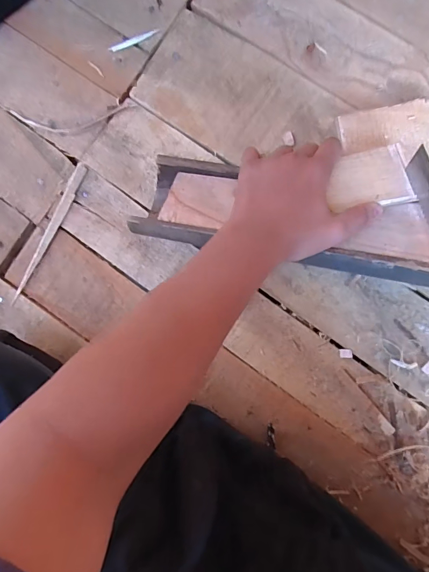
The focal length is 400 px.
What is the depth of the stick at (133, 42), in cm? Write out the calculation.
Endpoints: (108, 50), (159, 31)
Physical size ≈ 6.1 cm
Size in the image = √((159 - 108)² + (50 - 31)²) = 54 px
Distance from the camera = focal length × physical size / size in the image = 400 × 6.1 / 54 = 45.2 cm
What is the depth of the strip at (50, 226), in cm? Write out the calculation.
Endpoints: (82, 162), (14, 303)
Physical size ≈ 17.8 cm
Size in the image = √((82 - 14)² + (303 - 162)²) = 157 px
Distance from the camera = focal length × physical size / size in the image = 400 × 17.8 / 157 = 45.4 cm
